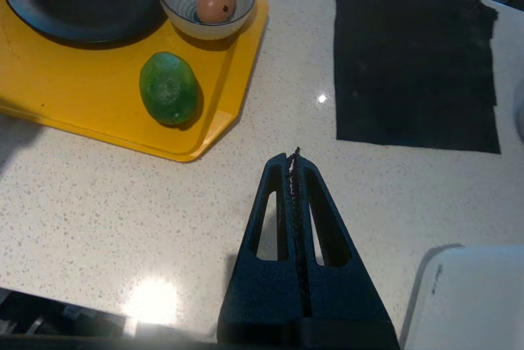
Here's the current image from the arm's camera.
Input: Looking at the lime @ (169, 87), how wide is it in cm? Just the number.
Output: 6.3
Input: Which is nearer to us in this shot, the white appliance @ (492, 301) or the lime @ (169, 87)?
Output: white appliance
